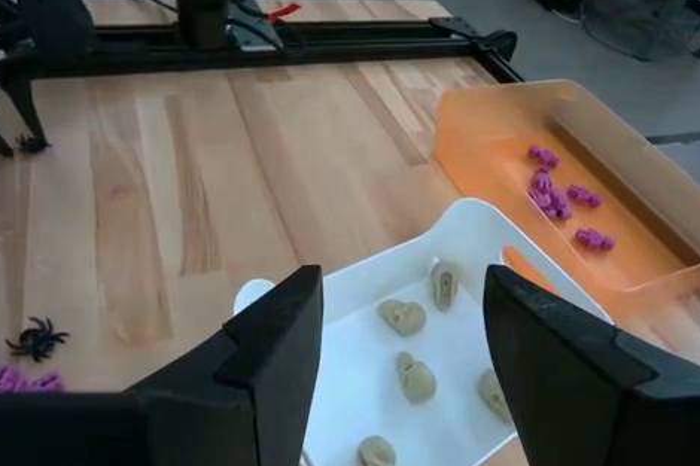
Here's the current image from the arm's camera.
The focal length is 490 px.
**Question:** How far is the white tray at (x=446, y=432) in front of your fingers, counting only the direction they point? Tell me briefly.
**Answer:** Estimated 5.4 inches.

**Question:** Compute the lateral displacement of the white tray at (x=446, y=432) from the center of the fingertips. Tell me briefly.
**Answer:** I'd say 1.5 inches to the right.

**Question:** In the image, to point at the white tray at (x=446, y=432), up or down for the end effector? Tell me briefly.
**Answer:** The answer is down.

**Question:** Say the move that gets the fingers lined up with the black spider at (x=37, y=340). Tell me briefly.
**Answer:** Correction is 8.5 inches to the left and 4.8 inches down.

**Question:** Compute the depth of the black spider at (x=37, y=340) in camera coordinates. Tell me briefly.
**Answer:** Roughly 11.6 inches from the viewpoint.

